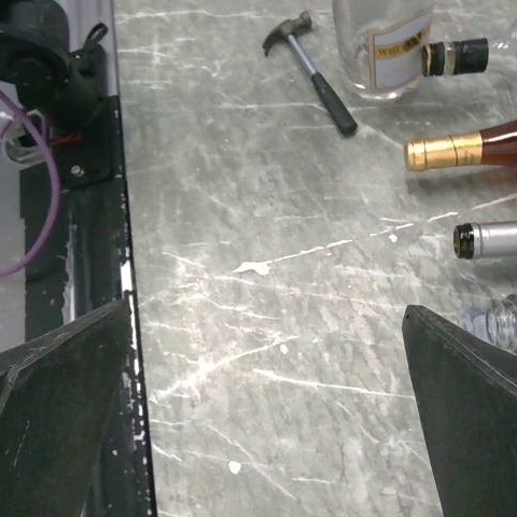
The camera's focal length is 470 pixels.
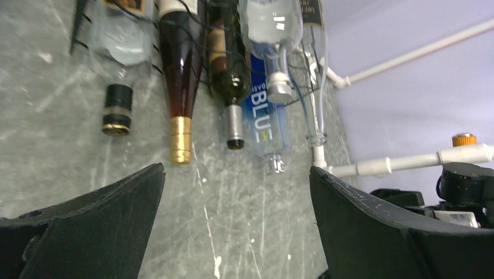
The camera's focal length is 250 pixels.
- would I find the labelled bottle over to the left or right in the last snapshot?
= left
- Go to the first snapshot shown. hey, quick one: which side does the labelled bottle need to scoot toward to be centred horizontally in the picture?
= left
